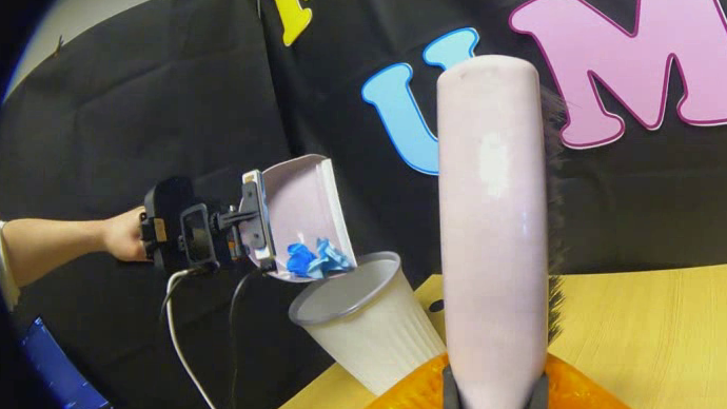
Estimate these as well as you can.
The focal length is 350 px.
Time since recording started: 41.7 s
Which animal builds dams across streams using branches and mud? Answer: The beaver
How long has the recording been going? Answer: 41.7 seconds
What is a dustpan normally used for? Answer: Collecting swept-up dirt and debris
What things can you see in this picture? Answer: There is a brush, a dustpan holding crumpled blue pieces, a bin, a wooden table, colorful letters, and a person's arm.
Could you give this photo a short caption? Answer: A dustpan with crumpled blue scraps is held over a small bin, with a brush in the foreground.
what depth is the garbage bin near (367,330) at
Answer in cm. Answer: 45.1
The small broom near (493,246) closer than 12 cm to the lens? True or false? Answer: True.
